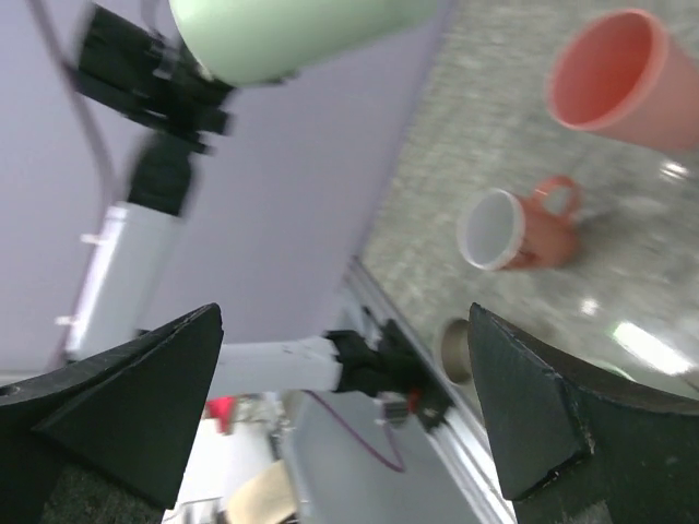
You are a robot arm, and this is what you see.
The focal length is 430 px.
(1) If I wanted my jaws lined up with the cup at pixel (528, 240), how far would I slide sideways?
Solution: right 165 mm
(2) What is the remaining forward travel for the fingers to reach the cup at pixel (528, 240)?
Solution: approx. 192 mm
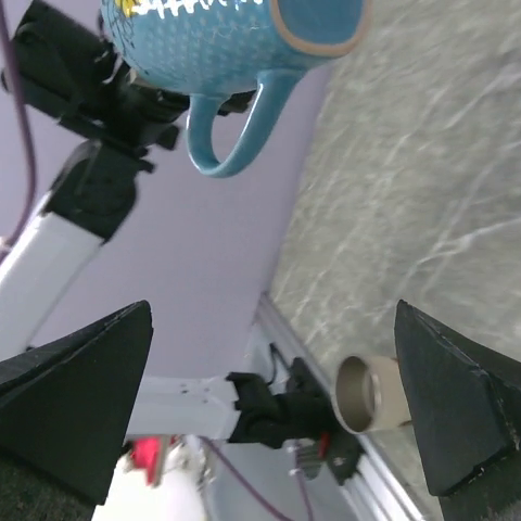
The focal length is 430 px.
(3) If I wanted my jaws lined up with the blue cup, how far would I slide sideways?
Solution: left 26 mm
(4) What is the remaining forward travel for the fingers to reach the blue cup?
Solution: approx. 83 mm
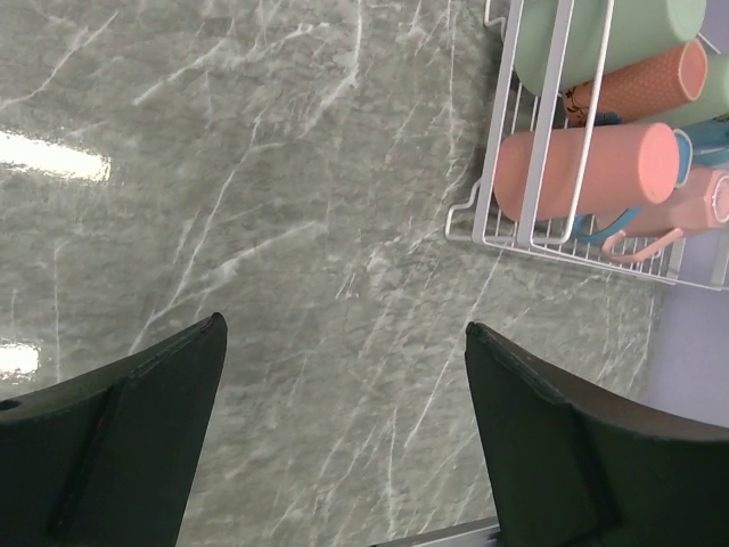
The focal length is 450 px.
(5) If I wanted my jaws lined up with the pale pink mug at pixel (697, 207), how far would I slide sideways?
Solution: right 330 mm
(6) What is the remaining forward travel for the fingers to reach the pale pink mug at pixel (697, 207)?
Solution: approx. 249 mm
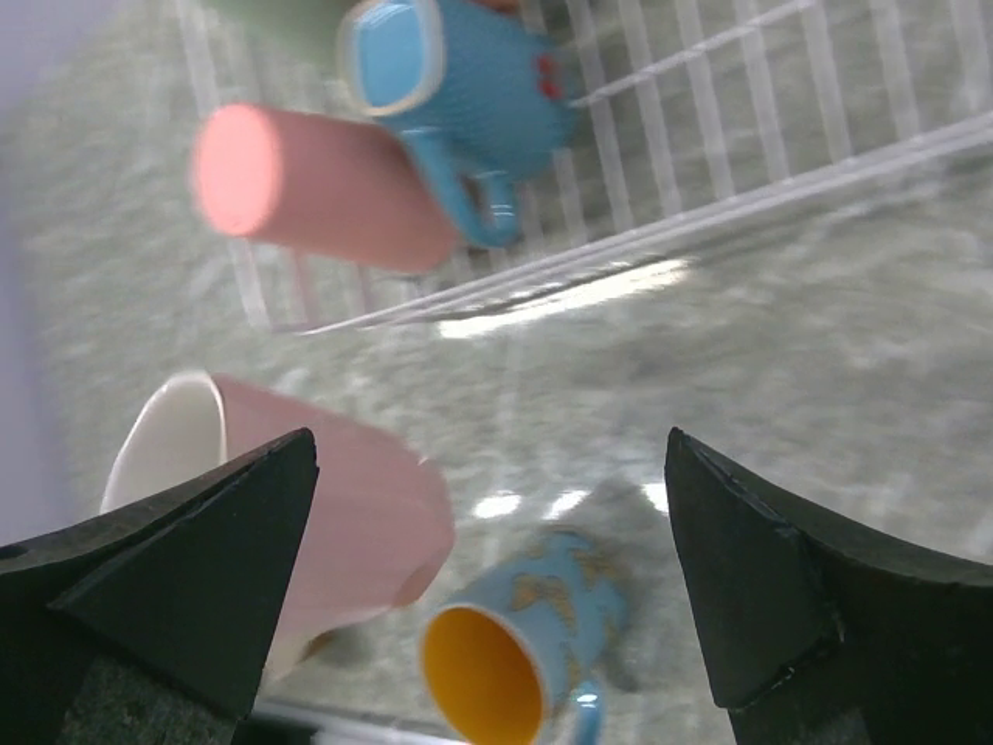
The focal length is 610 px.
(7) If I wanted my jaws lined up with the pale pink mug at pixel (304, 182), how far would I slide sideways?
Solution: left 88 mm
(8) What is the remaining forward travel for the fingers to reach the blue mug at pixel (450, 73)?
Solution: approx. 178 mm
